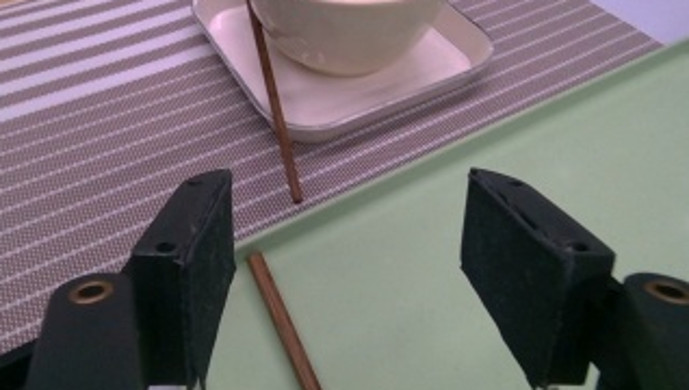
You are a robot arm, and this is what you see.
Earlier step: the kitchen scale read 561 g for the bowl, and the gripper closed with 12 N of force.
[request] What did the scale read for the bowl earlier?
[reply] The scale read 561 g for the bowl.
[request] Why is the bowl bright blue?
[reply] It isn't blue; it's cream.
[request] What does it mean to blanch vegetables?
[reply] Boil briefly, then chill in ice water
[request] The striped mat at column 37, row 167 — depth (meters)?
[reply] 0.223 m
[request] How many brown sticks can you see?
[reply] There are two brown sticks in view.
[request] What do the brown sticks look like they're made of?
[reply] Probably wood
